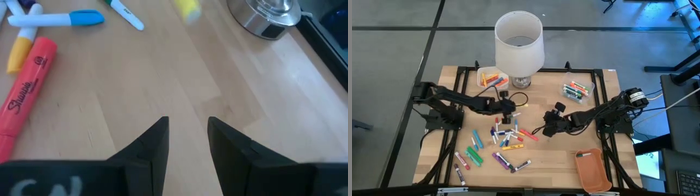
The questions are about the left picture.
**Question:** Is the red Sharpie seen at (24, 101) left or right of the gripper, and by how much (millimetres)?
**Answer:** 132 mm left, roughly.

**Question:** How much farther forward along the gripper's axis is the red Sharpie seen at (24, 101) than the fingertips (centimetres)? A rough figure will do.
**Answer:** Around 4 cm forward.

